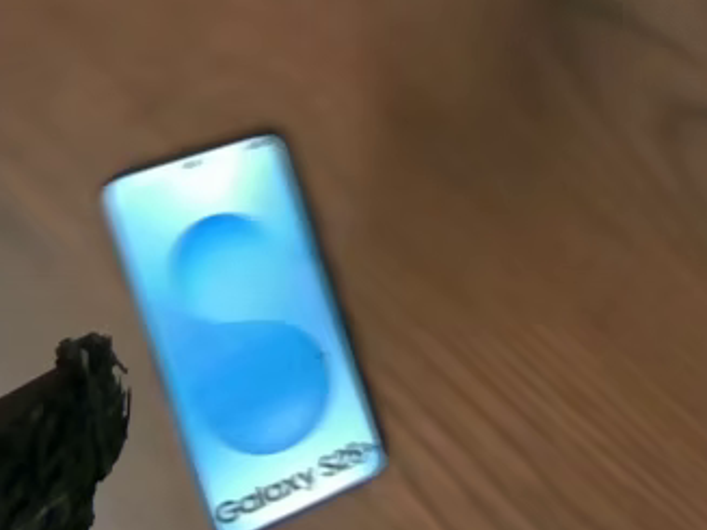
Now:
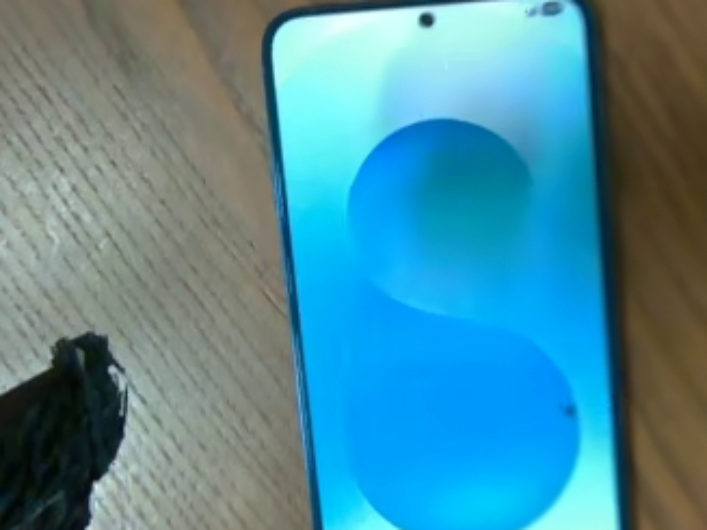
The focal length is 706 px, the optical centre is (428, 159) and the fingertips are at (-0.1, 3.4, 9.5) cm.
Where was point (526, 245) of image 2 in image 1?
[275, 270]
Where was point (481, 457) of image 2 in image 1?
[277, 398]
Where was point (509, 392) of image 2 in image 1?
[285, 355]
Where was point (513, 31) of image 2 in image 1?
[242, 159]
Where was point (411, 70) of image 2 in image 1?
[191, 191]
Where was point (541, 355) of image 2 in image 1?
[296, 330]
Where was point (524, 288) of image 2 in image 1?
[279, 294]
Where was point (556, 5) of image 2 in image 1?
[263, 142]
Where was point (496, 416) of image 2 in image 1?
[280, 371]
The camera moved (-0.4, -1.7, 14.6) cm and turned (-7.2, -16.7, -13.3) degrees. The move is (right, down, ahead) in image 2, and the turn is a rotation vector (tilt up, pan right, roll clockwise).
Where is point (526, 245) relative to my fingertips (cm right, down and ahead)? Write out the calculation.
In image 1: (275, 270)
Lens distortion: small
Without the rotation = (275, 270) rotated by (7.2, 16.7, 13.3) degrees = (472, 166)
Disparity in y = 166 − 245 = -79 px
Pixels from centre = 166 − 159 = 7 px
Depth = (focal length × move down − pixels from centre × move ahead) / disparity = (706 × (-1.7) − 7 × 14.6) / (-79) = (-1200.2 − 102.2) / (-79) = -1302.4 / (-79) = 16.5 cm
Right of the camera = (x − centre x) × depth / focal length = (526 − 428) × 16.5 / 706 = 2.3 cm
Down from the camera = (y − centre y) × depth / focal length = (245 − 159) × 16.5 / 706 = 2.0 cm
From the fingertips = (right, down, depth) − fingertips = (2.3, 2.0, 16.5) − (-0.1, 3.4, 9.5) = (2.4, -1.4, 7.0) cm
Would the fingertips close on that exact spot? no
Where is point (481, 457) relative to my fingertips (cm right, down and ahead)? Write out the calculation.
In image 1: (277, 398)
Lens distortion: small
Without the rotation = (277, 398) rotated by (7.2, 16.7, 13.3) degrees = (447, 283)
Disparity in y = 283 − 457 = -174 px
Pixels from centre = 283 − 159 = 124 px
Depth = (focal length × move down − pixels from centre × move ahead) / disparity = (706 × (-1.7) − 124 × 14.6) / (-174) = (-1200.2 − 1810.4) / (-174) = -3010.6 / (-174) = 17.3 cm
Right of the camera = (x − centre x) × depth / focal length = (481 − 428) × 17.3 / 706 = 1.3 cm
Down from the camera = (y − centre y) × depth / focal length = (457 − 159) × 17.3 / 706 = 7.3 cm
From the fingertips = (right, down, depth) − fingertips = (1.3, 7.3, 17.3) − (-0.1, 3.4, 9.5) = (1.4, 3.9, 7.8) cm
Would the fingertips close on that exact spot? no
